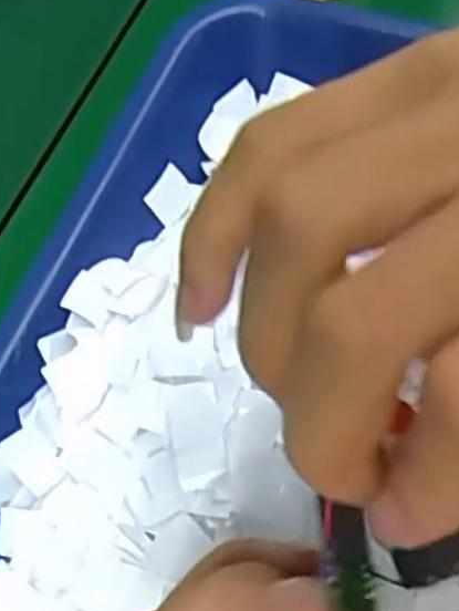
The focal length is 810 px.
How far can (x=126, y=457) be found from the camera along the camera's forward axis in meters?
0.25

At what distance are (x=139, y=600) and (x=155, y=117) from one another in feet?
0.54

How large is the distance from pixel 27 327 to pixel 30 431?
0.106 ft

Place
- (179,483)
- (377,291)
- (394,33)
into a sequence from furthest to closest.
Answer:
1. (394,33)
2. (179,483)
3. (377,291)

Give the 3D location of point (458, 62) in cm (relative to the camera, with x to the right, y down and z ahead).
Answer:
(4.1, -4.3, 14.3)

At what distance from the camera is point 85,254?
0.27m

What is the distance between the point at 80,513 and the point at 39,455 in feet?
0.07

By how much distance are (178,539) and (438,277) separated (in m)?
0.14

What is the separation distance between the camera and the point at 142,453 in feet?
0.81

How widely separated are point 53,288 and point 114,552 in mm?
85

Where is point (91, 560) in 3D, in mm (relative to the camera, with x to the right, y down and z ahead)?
(-41, 76, 240)

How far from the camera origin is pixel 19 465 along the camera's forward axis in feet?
0.81

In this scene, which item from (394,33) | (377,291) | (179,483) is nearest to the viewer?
(377,291)

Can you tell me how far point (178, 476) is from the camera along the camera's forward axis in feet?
0.79

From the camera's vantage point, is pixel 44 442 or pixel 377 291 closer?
pixel 377 291

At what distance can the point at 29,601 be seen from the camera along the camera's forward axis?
239 mm

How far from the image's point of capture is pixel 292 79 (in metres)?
0.31

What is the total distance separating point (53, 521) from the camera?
0.802 feet

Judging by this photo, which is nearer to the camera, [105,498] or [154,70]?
[105,498]

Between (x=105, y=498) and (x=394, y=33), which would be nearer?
(x=105, y=498)

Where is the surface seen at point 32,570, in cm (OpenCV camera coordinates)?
(-5.9, 7.9, 24.2)

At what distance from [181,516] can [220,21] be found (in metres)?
0.18

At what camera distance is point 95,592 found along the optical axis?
236mm
